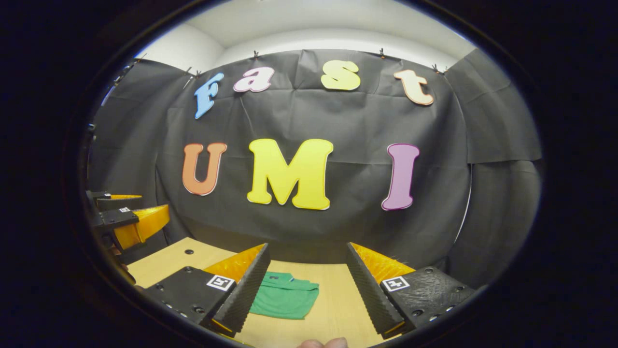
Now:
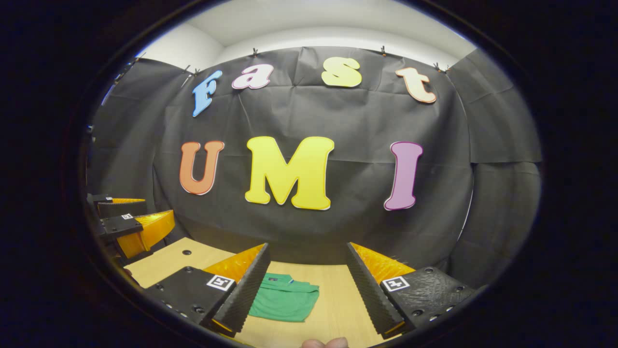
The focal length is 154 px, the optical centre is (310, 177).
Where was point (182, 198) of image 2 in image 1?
[184, 198]
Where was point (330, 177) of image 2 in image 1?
[329, 178]
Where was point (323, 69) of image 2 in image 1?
[323, 73]
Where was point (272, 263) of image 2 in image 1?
[273, 262]
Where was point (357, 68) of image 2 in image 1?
[356, 71]
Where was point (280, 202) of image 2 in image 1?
[281, 202]
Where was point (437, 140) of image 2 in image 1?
[434, 142]
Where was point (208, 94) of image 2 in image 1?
[210, 96]
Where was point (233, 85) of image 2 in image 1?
[235, 88]
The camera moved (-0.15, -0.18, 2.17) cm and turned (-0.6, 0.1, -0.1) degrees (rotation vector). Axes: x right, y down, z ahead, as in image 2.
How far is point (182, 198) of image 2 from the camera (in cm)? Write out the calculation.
In image 1: (184, 198)
Lens distortion: too large to triangulate
Estimated depth ≈ 58.7 cm
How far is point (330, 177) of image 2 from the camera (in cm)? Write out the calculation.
In image 1: (329, 178)
Lens distortion: small
Without the rotation = (329, 178) rotated by (0.6, -0.1, 0.1) degrees = (329, 176)
Disparity in x = 329 − 330 = -1 px, too small to triangulate
Estimated depth ≈ 56.1 cm
